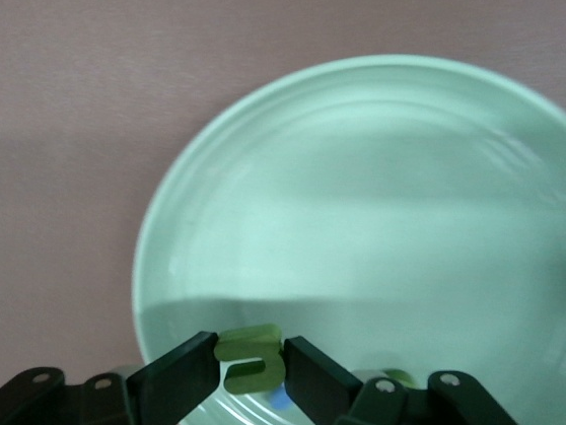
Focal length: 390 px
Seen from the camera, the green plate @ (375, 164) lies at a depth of 6.5 inches.
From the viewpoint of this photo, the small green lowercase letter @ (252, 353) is 5.4 inches away.
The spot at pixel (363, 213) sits 6.8 inches from the camera.
